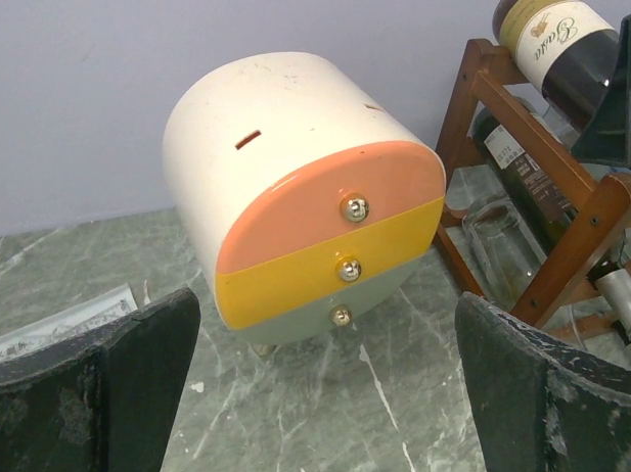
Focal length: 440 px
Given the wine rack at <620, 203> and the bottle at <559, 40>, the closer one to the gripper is the wine rack.
